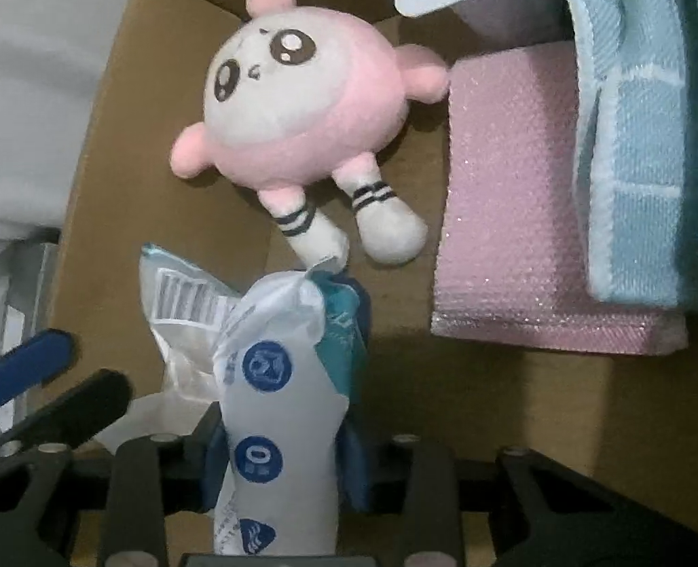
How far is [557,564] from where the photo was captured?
0.05 meters

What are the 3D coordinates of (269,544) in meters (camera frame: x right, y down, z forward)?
(-0.018, 0.066, 0.114)

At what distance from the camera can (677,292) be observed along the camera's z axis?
0.368 feet

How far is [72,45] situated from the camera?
1.02 m

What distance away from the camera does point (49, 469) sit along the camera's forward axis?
70mm

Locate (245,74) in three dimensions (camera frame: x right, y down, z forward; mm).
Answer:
(-43, -92, 205)

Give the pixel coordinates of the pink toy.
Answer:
(308, 114)

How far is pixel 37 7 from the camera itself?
934 mm

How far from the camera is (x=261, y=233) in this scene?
295 millimetres

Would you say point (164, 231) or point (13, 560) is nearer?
point (13, 560)

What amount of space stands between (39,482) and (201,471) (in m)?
0.03

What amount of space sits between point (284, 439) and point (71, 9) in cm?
133.2

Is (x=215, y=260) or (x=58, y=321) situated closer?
(x=58, y=321)

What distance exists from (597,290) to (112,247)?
0.719 feet

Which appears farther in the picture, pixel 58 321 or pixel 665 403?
pixel 58 321

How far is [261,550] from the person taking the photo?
0.376 ft

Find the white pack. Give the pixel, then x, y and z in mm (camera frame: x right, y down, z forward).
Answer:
[274,419], at (-17, 31, 111)

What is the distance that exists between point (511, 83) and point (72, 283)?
0.699 feet

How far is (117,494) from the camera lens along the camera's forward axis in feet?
0.22
